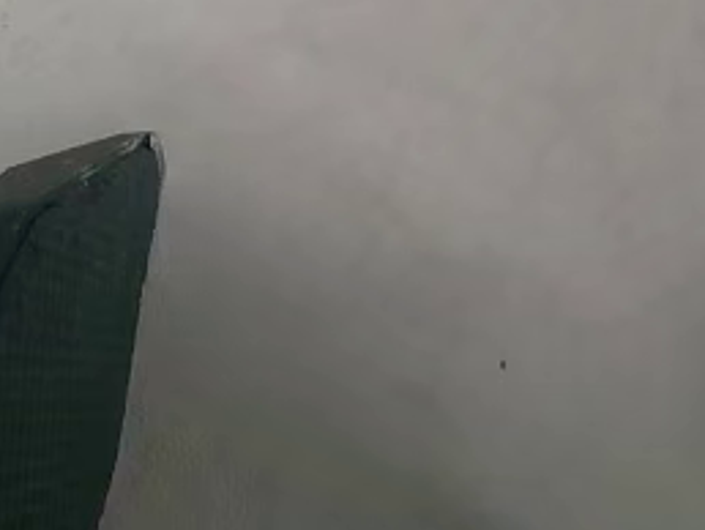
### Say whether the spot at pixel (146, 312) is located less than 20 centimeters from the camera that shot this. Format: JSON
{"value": true}

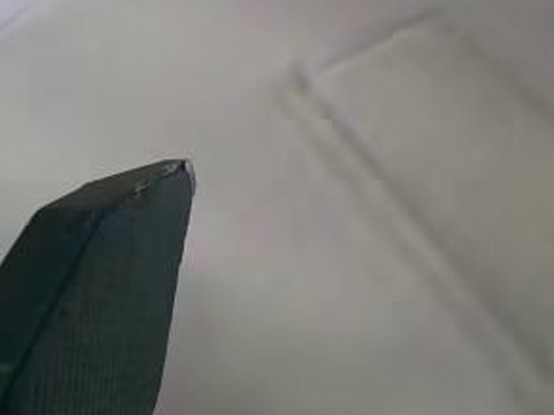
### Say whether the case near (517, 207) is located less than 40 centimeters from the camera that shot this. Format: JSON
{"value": true}

